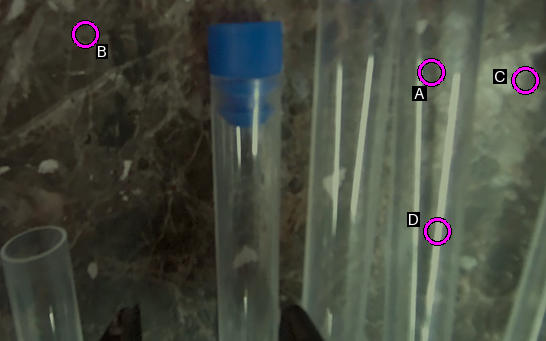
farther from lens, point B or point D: point D
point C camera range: 10 centimetres
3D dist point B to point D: 10 centimetres
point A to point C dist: 2 centimetres
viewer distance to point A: 9 centimetres
